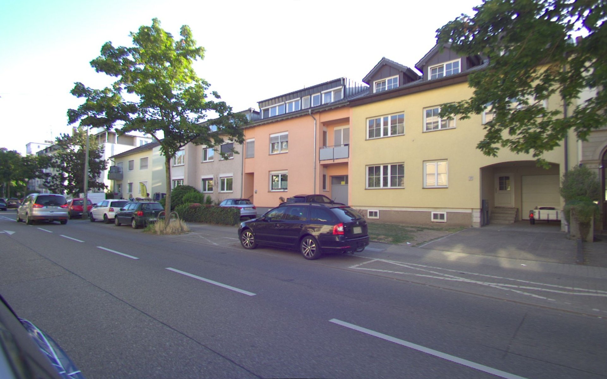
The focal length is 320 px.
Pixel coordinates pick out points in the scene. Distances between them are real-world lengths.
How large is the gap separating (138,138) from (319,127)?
1782 inches

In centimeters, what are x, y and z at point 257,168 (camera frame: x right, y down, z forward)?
(-351, -164, 2691)

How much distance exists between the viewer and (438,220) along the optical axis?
676 inches

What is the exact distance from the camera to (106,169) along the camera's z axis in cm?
4364

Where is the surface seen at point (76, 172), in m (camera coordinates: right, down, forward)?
(-29.32, -1.99, 41.58)

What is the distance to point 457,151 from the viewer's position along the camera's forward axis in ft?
54.3

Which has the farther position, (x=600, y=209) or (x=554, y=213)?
(x=554, y=213)

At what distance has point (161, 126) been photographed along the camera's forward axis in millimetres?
12127

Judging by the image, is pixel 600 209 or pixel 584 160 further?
pixel 584 160

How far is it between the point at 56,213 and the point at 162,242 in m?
10.2

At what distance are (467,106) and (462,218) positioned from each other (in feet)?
34.2

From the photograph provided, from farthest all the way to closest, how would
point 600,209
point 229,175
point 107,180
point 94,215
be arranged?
point 107,180
point 229,175
point 94,215
point 600,209

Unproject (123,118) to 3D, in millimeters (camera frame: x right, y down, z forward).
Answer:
(-8173, -3169, 14716)

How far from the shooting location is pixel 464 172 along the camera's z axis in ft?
53.6

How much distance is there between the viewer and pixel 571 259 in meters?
8.26

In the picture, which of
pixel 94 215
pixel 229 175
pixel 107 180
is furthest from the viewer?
pixel 107 180

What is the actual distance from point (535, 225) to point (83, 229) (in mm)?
22282

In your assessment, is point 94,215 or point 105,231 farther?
point 94,215

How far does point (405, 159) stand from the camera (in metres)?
18.4

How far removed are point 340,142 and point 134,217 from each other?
46.3 feet

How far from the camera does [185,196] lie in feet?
81.0

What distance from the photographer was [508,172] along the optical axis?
19.7 meters

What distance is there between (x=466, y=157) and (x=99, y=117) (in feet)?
58.8
